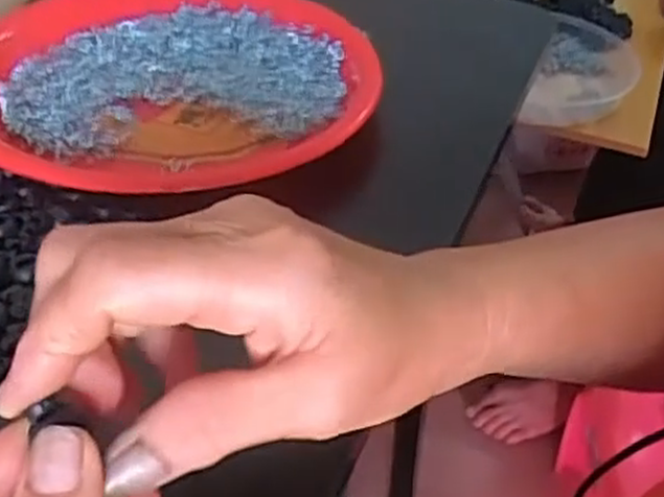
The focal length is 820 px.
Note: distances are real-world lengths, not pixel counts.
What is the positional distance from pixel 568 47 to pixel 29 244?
0.765 metres

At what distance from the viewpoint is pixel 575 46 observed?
3.218ft

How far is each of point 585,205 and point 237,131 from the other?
2.102ft

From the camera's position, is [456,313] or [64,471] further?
[456,313]

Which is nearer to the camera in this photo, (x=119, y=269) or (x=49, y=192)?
(x=119, y=269)

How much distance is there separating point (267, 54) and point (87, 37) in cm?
11.1

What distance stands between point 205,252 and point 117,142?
0.251m

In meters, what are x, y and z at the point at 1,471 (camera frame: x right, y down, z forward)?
(-0.086, 0.059, 0.234)

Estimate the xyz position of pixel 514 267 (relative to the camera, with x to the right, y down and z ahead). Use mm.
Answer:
(68, 7, 298)

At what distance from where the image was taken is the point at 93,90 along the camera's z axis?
49.0cm

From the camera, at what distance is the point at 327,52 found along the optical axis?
51.5cm

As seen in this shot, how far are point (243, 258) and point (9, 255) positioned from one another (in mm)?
201

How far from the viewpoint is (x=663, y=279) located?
318 millimetres

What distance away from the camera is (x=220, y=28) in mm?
536

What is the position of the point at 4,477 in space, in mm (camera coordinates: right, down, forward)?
(-85, 61, 235)

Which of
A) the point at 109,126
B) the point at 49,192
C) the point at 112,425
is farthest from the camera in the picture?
the point at 109,126

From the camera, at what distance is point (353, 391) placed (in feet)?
0.772

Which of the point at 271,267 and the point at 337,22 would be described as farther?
the point at 337,22

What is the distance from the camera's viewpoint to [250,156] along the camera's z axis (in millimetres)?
452

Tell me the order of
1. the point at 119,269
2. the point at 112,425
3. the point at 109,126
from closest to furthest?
the point at 119,269 → the point at 112,425 → the point at 109,126

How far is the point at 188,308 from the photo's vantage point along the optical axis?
0.221 meters

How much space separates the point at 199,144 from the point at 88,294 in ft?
0.830

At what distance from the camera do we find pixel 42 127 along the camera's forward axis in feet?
1.508
